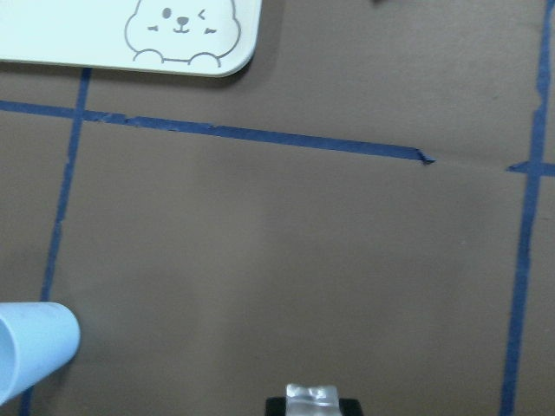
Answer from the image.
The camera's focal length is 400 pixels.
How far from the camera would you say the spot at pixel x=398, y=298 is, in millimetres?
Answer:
316 mm, roughly.
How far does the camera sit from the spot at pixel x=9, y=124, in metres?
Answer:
It's roughly 0.391 m from the lens.
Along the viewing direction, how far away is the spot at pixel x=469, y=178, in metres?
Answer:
The depth is 0.314 m.
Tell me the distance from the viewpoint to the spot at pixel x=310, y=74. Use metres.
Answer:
Looks like 0.344 m.
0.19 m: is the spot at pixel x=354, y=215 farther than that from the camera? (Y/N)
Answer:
Y.
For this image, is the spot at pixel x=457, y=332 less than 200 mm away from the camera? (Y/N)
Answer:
N.
